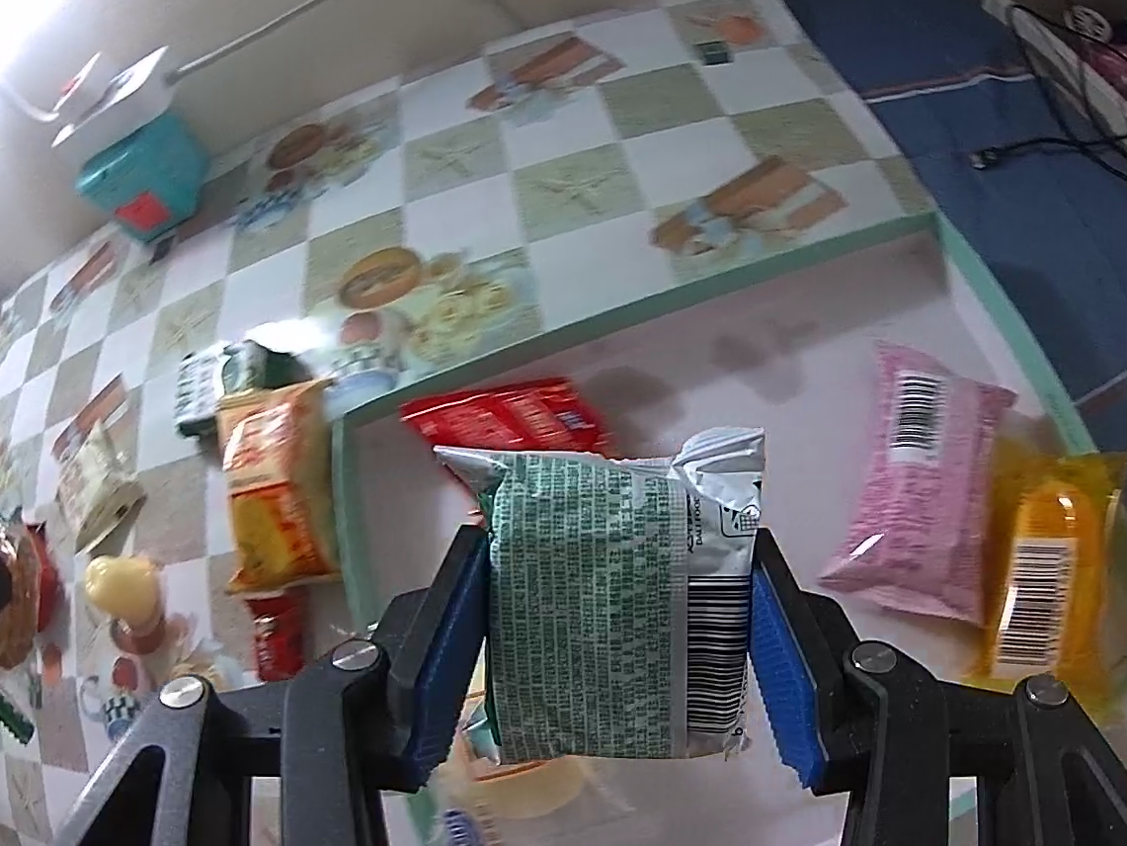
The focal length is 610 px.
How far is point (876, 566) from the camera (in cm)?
18.7
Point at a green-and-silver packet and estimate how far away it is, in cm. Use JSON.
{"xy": [622, 597], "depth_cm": 10.5}
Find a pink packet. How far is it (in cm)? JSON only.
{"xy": [917, 483], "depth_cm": 18.9}
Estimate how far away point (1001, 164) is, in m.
0.29
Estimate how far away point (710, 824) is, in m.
0.18
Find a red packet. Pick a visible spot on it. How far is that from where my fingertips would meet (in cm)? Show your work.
Where the fingertips would meet: pixel (612, 547), depth: about 12.9 cm
Red packet: pixel (503, 416), depth: about 22.2 cm
Ahead = object depth - fingertip depth = 22.2 - 12.9 = 9.3 cm
Right of the fingertips: about -4.0 cm
Down from the fingertips: about -2.3 cm
Distance = sqrt(ahead^2 + right^2 + down^2) = sqrt(9.3^2 + (-4.0)^2 + (-2.3)^2) = 10.4 cm
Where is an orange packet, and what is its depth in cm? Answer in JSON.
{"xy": [276, 494], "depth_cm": 22.2}
